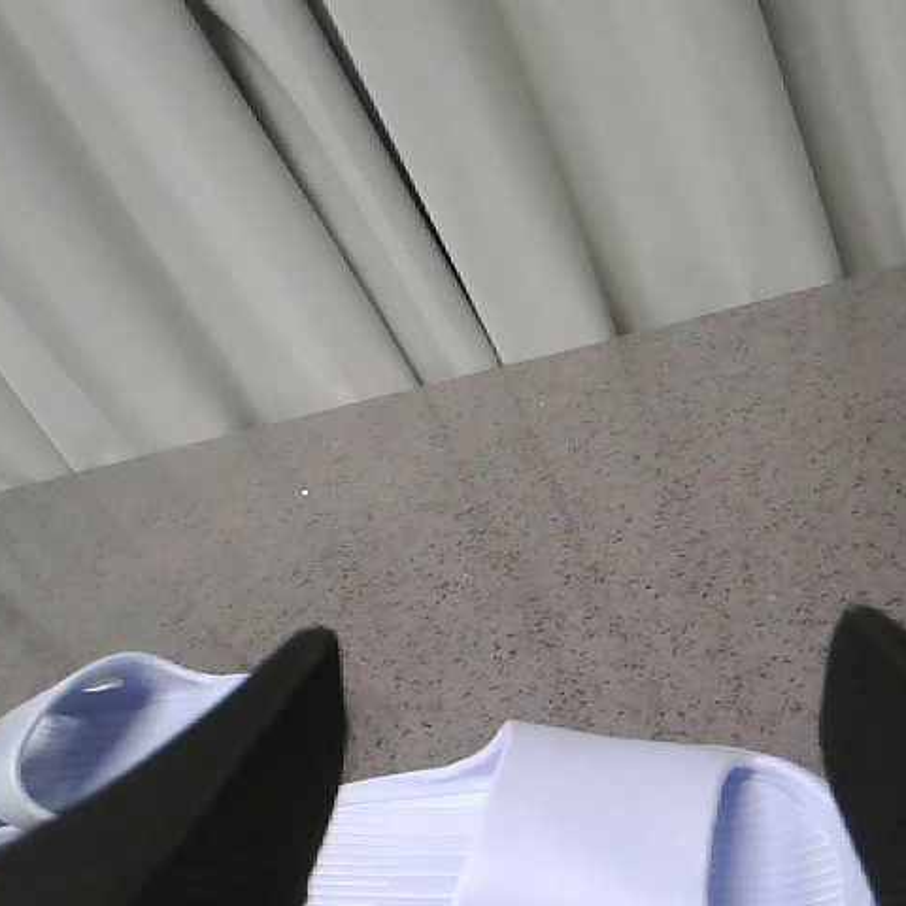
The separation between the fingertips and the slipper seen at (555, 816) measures 0.201 m.
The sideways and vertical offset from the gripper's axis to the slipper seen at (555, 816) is 0.008 m left and 0.147 m down.
